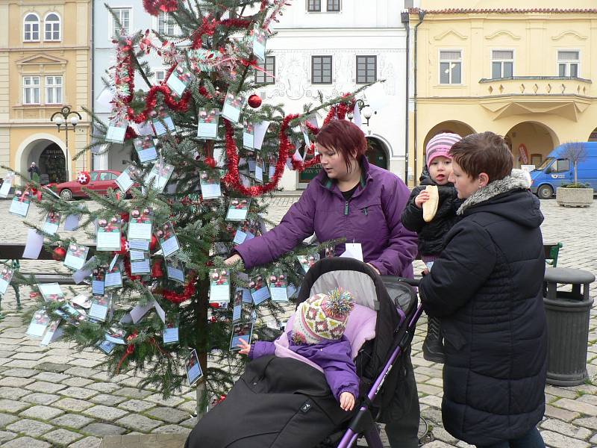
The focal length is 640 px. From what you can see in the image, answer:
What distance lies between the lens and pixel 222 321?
375 centimetres

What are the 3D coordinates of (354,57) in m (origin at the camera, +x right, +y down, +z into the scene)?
(2.66, -7.85, 30.23)

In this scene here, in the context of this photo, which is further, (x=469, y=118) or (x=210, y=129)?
(x=469, y=118)

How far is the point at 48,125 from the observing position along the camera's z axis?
103ft

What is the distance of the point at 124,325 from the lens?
3.37 meters

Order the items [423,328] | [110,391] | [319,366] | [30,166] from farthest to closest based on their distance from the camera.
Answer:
[30,166], [423,328], [110,391], [319,366]

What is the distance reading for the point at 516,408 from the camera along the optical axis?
2795 mm

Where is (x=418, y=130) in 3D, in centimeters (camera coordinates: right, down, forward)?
(566, -443, 3023)

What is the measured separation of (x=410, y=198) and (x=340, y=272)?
520mm

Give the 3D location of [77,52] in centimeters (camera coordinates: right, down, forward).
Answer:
(-1092, -845, 3156)

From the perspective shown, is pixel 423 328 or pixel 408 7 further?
pixel 408 7

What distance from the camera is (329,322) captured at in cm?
281

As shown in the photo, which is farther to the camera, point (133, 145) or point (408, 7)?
point (408, 7)

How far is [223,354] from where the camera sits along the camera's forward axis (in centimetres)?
401

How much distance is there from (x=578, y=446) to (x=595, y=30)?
31.1 m

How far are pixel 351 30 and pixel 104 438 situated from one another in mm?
28524

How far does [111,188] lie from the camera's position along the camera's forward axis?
129 inches

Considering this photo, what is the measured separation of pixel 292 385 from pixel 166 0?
221 cm

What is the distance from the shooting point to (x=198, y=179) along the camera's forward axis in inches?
146

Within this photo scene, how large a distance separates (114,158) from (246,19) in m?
31.3

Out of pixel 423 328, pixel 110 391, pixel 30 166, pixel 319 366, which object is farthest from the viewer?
pixel 30 166

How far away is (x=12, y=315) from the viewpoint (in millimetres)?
7484

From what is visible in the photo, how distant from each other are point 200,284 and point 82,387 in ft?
6.67
